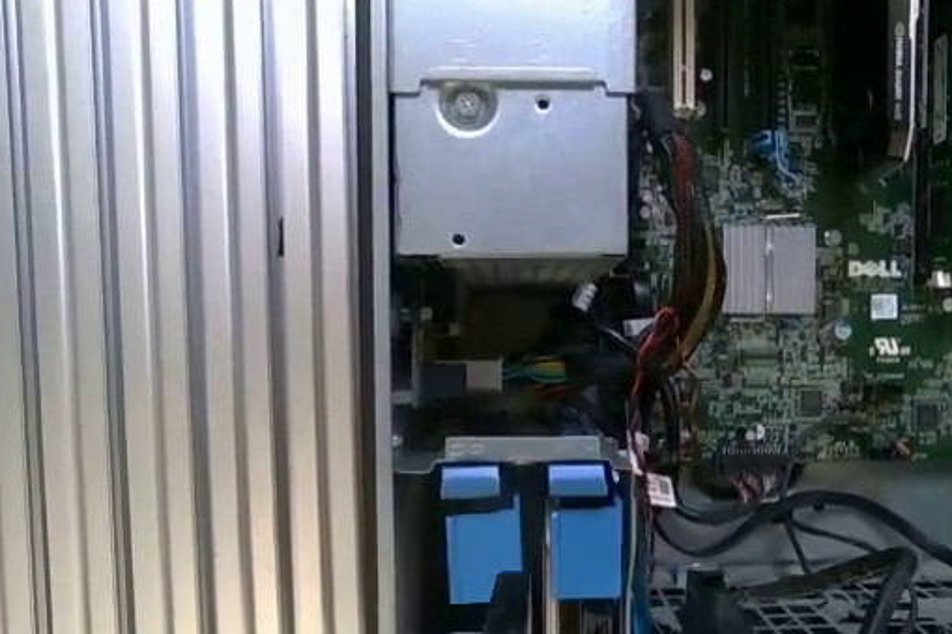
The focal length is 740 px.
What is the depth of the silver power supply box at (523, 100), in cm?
19.6
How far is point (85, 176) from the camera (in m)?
0.353
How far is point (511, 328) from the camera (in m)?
0.336
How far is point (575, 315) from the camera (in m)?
0.331
